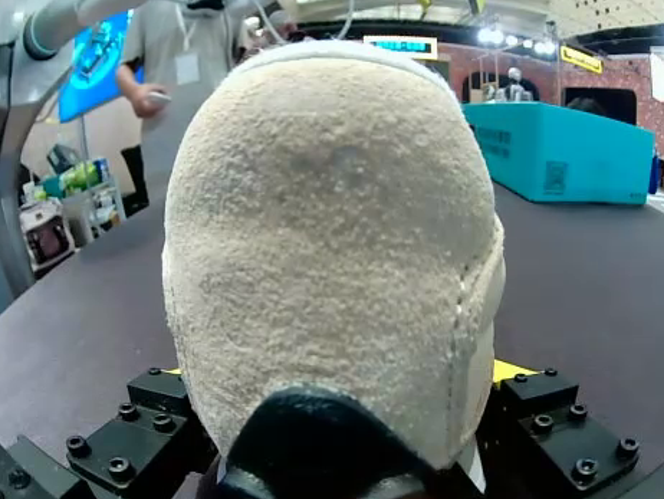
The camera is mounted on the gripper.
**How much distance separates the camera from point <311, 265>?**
roughly 0.050 meters

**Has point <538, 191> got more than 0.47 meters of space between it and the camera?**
nope

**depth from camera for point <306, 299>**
roughly 0.050 meters

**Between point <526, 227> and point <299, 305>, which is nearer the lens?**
point <299, 305>

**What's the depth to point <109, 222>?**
roughly 2.048 meters

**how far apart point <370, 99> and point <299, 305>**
roughly 0.038 meters

